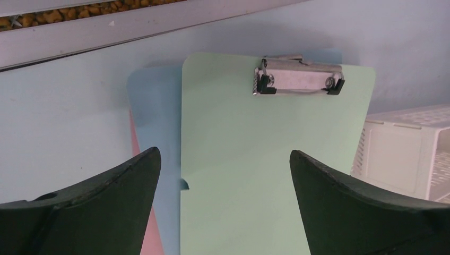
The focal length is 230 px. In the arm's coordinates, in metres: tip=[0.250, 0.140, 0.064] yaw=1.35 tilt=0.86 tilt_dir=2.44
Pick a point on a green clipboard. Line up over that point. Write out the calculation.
Green clipboard: pixel (244, 128)
Going straight down, the gripper lands at: (196, 141)
Gap right in the picture ≈ 0.045 m
Gap up in the picture ≈ 0.008 m
Picture right, in the arm's axes = (cos(yaw), sin(yaw)) = (cos(1.35), sin(1.35)) = (0.219, 0.976)
Picture up, in the arm's axes = (-sin(yaw), cos(yaw)) = (-0.976, 0.219)
Move = gap right × picture right + gap up × picture up = 0.045 × (0.219, 0.976) + 0.008 × (-0.976, 0.219) = (0.002, 0.046) m
Goal = tip + move = (0.250, 0.140) + (0.002, 0.046) = (0.252, 0.186) m
Distance to move = √(0.002² + 0.046²) = 0.046 m
Lined up to begin with (within 0.02 m)? 0.046 ≥ 0.02, so no
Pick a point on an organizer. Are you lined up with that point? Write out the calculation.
Organizer: pixel (402, 156)
Going straight down, the gripper lands at: (196, 141)
Gap right in the picture ≈ 0.217 m
Gap up in the picture ≈ -0.029 m
Picture right, in the arm's axes = (cos(yaw), sin(yaw)) = (cos(1.35), sin(1.35)) = (0.219, 0.976)
Picture up, in the arm's axes = (-sin(yaw), cos(yaw)) = (-0.976, 0.219)
Move = gap right × picture right + gap up × picture up = 0.217 × (0.219, 0.976) + (-0.029) × (-0.976, 0.219) = (0.076, 0.205) m
Goal = tip + move = (0.250, 0.140) + (0.076, 0.205) = (0.326, 0.345) m
Distance to move = √(0.076² + 0.205²) = 0.219 m
Lined up (within 0.02 m)? 0.219 ≥ 0.02, so no
